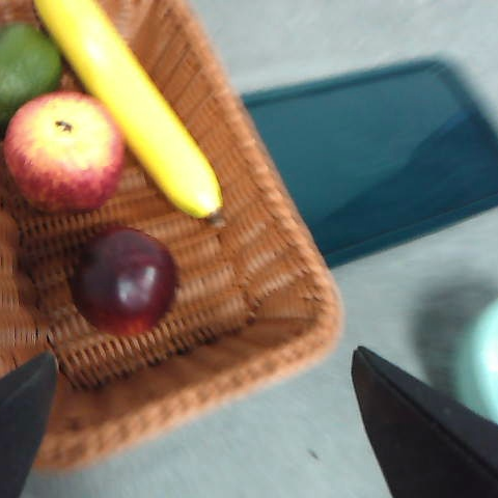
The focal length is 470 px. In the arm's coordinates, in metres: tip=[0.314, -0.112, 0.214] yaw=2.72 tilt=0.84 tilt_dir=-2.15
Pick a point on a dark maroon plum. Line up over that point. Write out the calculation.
Dark maroon plum: pixel (122, 282)
Spot straight below the gripper: (164, 423)
Error right in the picture ≈ -0.026 m
Error up in the picture ≈ 0.067 m
Picture right, in the arm's axes = (cos(yaw), sin(yaw)) = (cos(2.72), sin(2.72)) = (-0.912, 0.409)
Picture up, in the arm's axes = (-sin(yaw), cos(yaw)) = (-0.409, -0.912)
Move = error right · picture right + error up · picture up = -0.026 · (-0.912, 0.409) + 0.067 · (-0.409, -0.912) = (-0.004, -0.072) m
Goal = tip + move = (0.314, -0.112) + (-0.004, -0.072) = (0.310, -0.184) m
Distance to move = √((-0.004)² + (-0.072)²) = 0.072 m
Lined up to begin with (within 0.02 m)? 0.072 ≥ 0.02, so no
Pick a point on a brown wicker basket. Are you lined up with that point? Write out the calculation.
Brown wicker basket: pixel (254, 313)
Spot straight below the gripper: (164, 423)
Error right in the picture ≈ 0.063 m
Error up in the picture ≈ 0.077 m
Picture right, in the arm's axes = (cos(yaw), sin(yaw)) = (cos(2.72), sin(2.72)) = (-0.912, 0.409)
Picture up, in the arm's axes = (-sin(yaw), cos(yaw)) = (-0.409, -0.912)
Move = error right · picture right + error up · picture up = 0.063 · (-0.912, 0.409) + 0.077 · (-0.409, -0.912) = (-0.089, -0.044) m
Goal = tip + move = (0.314, -0.112) + (-0.089, -0.044) = (0.225, -0.156) m
Distance to move = √((-0.089)² + (-0.044)²) = 0.099 m
Lined up (within 0.02 m)? 0.099 ≥ 0.02, so no
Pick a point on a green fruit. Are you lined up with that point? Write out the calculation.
Green fruit: pixel (15, 66)
Spot straight below the gripper: (164, 423)
Error right in the picture ≈ -0.102 m
Error up in the picture ≈ 0.204 m
Picture right, in the arm's axes = (cos(yaw), sin(yaw)) = (cos(2.72), sin(2.72)) = (-0.912, 0.409)
Picture up, in the arm's axes = (-sin(yaw), cos(yaw)) = (-0.409, -0.912)
Move = error right · picture right + error up · picture up = -0.102 · (-0.912, 0.409) + 0.204 · (-0.409, -0.912) = (0.010, -0.228) m
Goal = tip + move = (0.314, -0.112) + (0.010, -0.228) = (0.324, -0.340) m
Distance to move = √(0.010² + (-0.228)²) = 0.228 m
Lined up (within 0.02 m)? 0.228 ≥ 0.02, so no
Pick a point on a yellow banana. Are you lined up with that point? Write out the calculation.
Yellow banana: pixel (109, 70)
Spot straight below the gripper: (164, 423)
Error right in the picture ≈ -0.045 m
Error up in the picture ≈ 0.214 m
Picture right, in the arm's axes = (cos(yaw), sin(yaw)) = (cos(2.72), sin(2.72)) = (-0.912, 0.409)
Picture up, in the arm's axes = (-sin(yaw), cos(yaw)) = (-0.409, -0.912)
Move = error right · picture right + error up · picture up = -0.045 · (-0.912, 0.409) + 0.214 · (-0.409, -0.912) = (-0.046, -0.214) m
Goal = tip + move = (0.314, -0.112) + (-0.046, -0.214) = (0.268, -0.326) m
Distance to move = √((-0.046)² + (-0.214)²) = 0.219 m
Lined up (within 0.02 m)? 0.219 ≥ 0.02, so no
